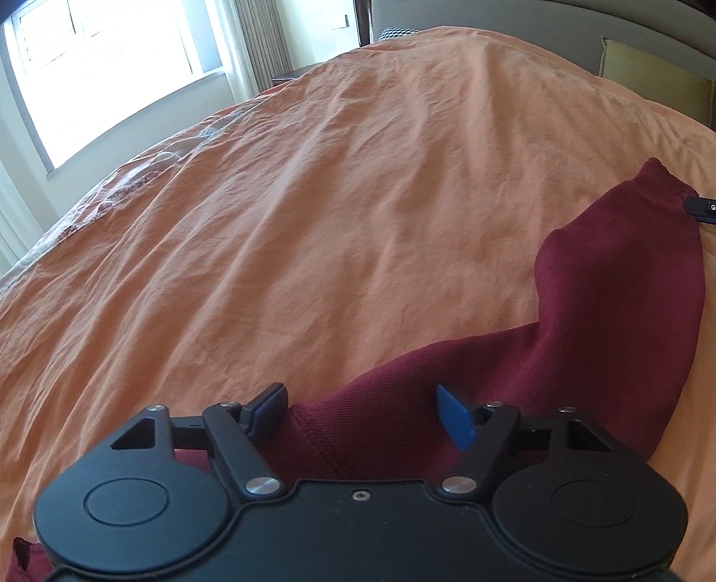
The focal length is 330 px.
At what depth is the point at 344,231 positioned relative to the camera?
0.827ft

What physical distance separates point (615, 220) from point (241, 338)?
0.291 meters

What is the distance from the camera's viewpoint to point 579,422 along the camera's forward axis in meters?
0.083

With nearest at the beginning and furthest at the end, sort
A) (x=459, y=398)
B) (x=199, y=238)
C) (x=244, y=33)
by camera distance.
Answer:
(x=459, y=398) < (x=199, y=238) < (x=244, y=33)

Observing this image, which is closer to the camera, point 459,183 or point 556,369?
point 556,369

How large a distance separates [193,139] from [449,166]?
459 mm

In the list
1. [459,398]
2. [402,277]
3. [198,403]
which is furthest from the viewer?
[402,277]

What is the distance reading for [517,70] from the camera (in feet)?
1.191

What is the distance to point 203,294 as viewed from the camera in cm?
22.1

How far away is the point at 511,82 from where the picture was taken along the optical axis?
0.349 meters

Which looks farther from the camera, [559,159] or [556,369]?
[559,159]

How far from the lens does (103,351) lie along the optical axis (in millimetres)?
201

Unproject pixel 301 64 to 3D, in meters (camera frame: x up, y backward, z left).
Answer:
(1.778, -1.935, 0.447)

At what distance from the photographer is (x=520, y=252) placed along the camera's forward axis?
220 mm

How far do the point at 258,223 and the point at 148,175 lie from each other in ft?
1.110

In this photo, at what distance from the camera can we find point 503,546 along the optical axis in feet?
0.139

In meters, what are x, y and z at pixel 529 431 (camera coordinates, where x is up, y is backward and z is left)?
(-0.038, -0.089, -0.051)

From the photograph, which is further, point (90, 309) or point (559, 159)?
point (559, 159)

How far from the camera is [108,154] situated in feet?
5.105

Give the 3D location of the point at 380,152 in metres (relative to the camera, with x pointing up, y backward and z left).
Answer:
(0.160, -0.319, -0.018)

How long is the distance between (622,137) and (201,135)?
0.647 metres

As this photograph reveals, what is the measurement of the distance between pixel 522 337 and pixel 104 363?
0.922 feet

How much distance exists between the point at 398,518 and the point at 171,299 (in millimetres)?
225
